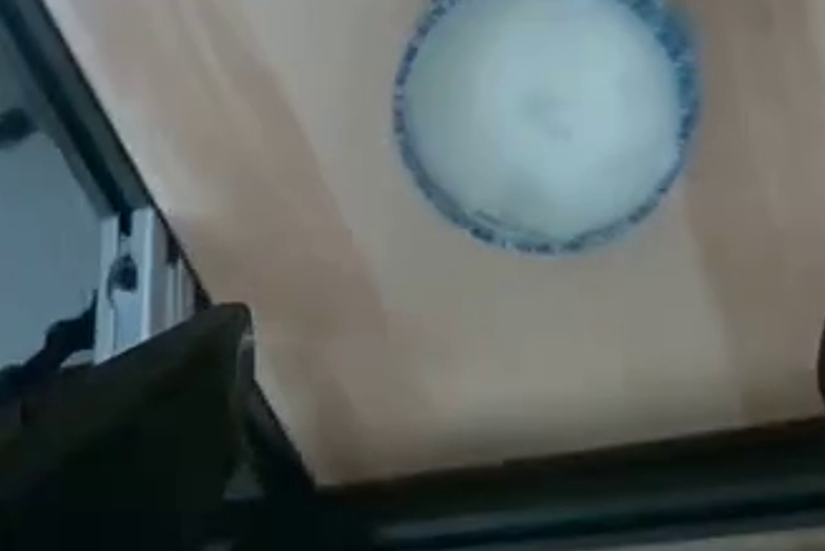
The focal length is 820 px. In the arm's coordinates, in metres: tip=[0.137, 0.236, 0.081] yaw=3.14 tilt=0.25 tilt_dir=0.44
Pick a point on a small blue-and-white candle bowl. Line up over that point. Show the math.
Small blue-and-white candle bowl: pixel (544, 91)
Going straight down, the gripper lands at: (594, 121)
Gap right in the picture ≈ -0.011 m
Gap up in the picture ≈ 0.007 m
Picture right, in the arm's axes = (cos(yaw), sin(yaw)) = (cos(3.14), sin(3.14)) = (-1.000, 0.002)
Picture up, in the arm's axes = (-sin(yaw), cos(yaw)) = (-0.002, -1.000)
Move = gap right × picture right + gap up × picture up = -0.011 × (-1.000, 0.002) + 0.007 × (-0.002, -1.000) = (0.011, -0.007) m
Target = tip + move = (0.137, 0.236) + (0.011, -0.007) = (0.148, 0.229) m
Length of the move = √(0.011² + (-0.007)²) = 0.013 m
Already lined up (within 0.02 m)? 0.013 < 0.02, so yes
